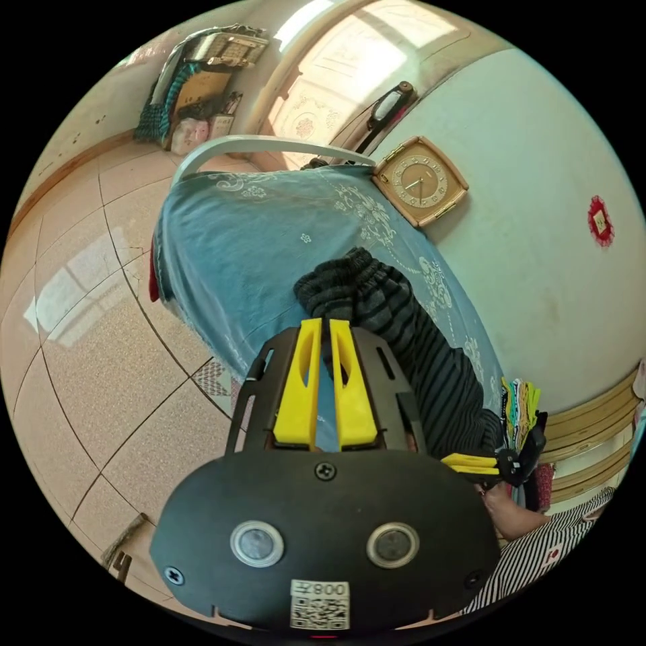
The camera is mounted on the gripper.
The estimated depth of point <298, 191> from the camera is 18.5 inches.
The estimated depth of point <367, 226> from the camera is 23.8 inches.
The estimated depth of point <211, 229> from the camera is 11.7 inches.
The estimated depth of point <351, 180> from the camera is 26.7 inches.
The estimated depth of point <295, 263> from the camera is 15.0 inches.
